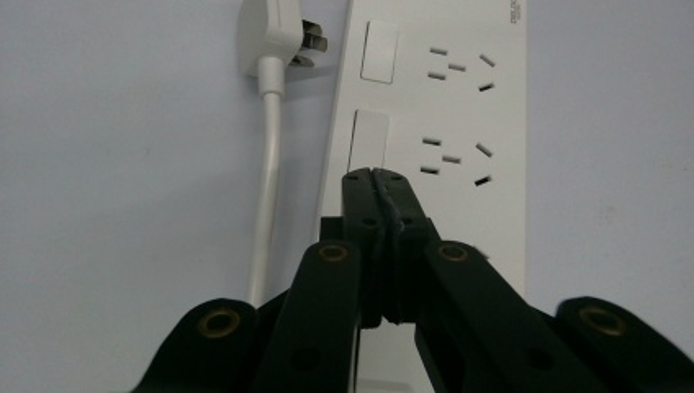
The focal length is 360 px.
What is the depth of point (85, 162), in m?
0.152
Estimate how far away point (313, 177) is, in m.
0.164
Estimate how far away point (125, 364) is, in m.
0.138
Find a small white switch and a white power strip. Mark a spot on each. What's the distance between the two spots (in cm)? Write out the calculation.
Small white switch: at (382, 31), depth ~ 15.8 cm
White power strip: at (429, 112), depth ~ 15.3 cm
Offset in the image plane ~ 4.2 cm
Depth offset = 15.8 - 15.3 = 0.5 cm
Total distance = sqrt(offset in the image plane**2 + depth offset**2) = sqrt(4.2**2 + 0.5**2) = 4.2 cm
